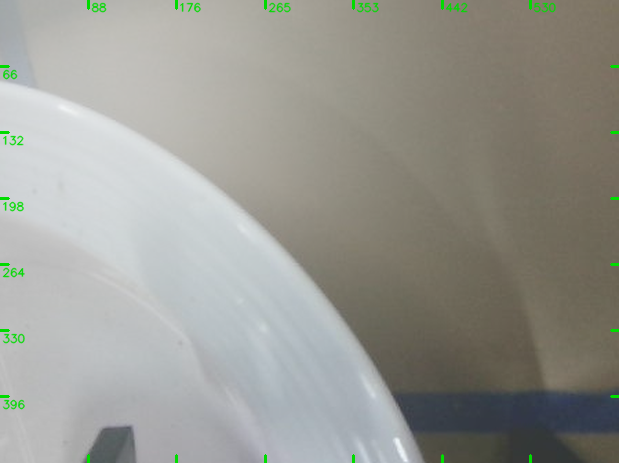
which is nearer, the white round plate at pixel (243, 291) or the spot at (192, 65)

the white round plate at pixel (243, 291)

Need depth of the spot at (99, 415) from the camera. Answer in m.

~0.177 m

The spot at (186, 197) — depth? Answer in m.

~0.116 m

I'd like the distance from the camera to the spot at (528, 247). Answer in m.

~0.130 m

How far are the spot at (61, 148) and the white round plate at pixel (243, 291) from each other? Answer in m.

~0.048 m

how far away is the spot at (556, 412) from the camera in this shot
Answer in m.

~0.137 m

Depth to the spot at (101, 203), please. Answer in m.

~0.126 m

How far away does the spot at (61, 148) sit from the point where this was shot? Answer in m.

~0.125 m

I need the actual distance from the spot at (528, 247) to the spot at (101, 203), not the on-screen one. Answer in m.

~0.086 m

